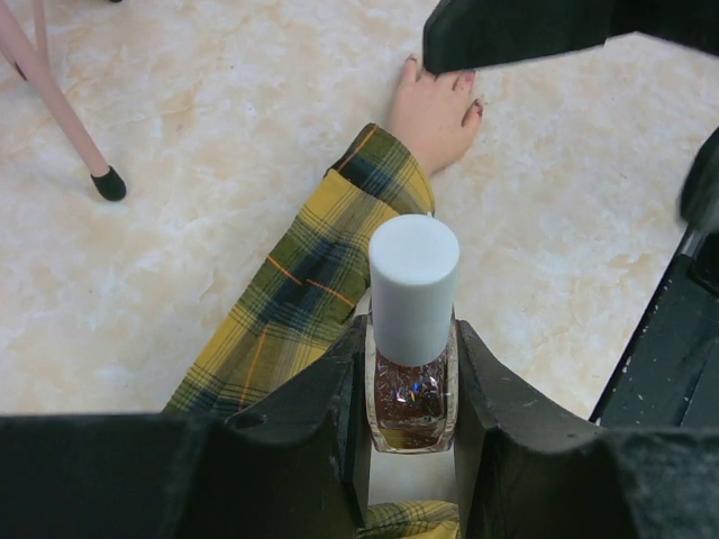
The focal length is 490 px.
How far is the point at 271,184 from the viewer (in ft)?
1.447

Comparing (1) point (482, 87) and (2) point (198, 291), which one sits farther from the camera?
(1) point (482, 87)

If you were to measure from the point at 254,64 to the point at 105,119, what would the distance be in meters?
0.147

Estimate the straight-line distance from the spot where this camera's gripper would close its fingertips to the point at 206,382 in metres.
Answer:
0.222

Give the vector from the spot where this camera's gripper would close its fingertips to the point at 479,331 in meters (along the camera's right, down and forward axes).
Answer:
(0.086, 0.033, 0.255)

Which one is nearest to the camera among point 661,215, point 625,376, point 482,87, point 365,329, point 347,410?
point 347,410

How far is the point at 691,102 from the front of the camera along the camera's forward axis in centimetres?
54.6

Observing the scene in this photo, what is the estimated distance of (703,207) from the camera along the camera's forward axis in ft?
0.210

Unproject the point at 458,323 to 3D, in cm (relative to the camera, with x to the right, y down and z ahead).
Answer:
(2.8, 1.5, 13.6)

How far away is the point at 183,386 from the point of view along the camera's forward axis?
1.058 ft

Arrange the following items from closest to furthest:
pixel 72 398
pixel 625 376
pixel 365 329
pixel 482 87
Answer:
pixel 365 329 < pixel 72 398 < pixel 625 376 < pixel 482 87

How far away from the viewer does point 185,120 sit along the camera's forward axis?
0.460 m

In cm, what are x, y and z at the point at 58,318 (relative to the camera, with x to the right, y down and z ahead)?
(-21.9, 3.6, 37.8)

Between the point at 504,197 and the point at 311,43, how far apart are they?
26.0 centimetres

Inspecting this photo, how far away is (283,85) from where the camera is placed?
488 mm

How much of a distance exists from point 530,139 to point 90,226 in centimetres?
41.6

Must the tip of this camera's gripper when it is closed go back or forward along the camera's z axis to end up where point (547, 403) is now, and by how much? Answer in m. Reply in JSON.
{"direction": "back", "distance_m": 0.066}

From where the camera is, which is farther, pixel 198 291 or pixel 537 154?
pixel 537 154

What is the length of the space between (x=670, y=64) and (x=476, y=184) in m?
0.345

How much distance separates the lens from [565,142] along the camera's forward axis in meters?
0.499

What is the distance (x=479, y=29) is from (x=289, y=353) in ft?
0.852

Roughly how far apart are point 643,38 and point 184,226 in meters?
0.595

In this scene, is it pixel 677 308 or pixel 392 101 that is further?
pixel 392 101

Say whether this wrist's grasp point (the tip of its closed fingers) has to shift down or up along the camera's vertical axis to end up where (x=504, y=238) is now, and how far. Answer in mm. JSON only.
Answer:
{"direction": "up", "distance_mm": 48}

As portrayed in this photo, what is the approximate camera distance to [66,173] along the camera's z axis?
1.400 ft

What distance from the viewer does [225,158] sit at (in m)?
0.448

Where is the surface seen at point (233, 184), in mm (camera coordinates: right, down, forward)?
(-109, -74, 437)
